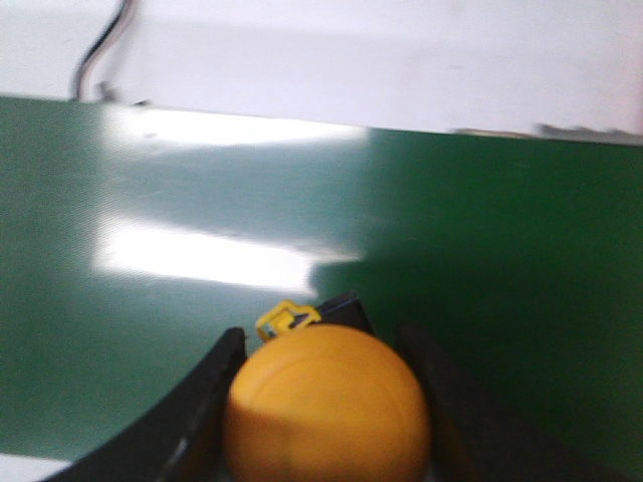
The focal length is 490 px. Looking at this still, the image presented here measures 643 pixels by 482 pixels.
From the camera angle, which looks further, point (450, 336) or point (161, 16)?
point (161, 16)

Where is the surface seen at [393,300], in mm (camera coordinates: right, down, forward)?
(30, 29, 200)

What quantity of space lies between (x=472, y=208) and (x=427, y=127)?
8.8cm

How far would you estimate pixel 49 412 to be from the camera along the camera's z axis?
0.673ft

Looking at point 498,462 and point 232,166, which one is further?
point 232,166

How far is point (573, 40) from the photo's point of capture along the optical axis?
273 mm

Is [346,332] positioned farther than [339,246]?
No

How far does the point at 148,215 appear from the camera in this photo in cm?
20.9

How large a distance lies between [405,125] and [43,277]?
7.59 inches

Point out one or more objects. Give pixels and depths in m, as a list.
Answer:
- yellow button [327,407]: 0.083 m
- green belt [502,252]: 0.198 m

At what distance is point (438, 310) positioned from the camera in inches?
7.79

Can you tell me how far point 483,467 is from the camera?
62 mm

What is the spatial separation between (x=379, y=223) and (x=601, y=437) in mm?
117

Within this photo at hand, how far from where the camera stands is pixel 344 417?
0.082m

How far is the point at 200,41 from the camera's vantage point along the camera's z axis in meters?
0.289

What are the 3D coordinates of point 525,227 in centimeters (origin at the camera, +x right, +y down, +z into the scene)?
(8.3, -0.1, 19.8)

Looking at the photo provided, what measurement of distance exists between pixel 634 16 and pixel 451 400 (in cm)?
28.4

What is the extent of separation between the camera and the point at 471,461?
0.065m
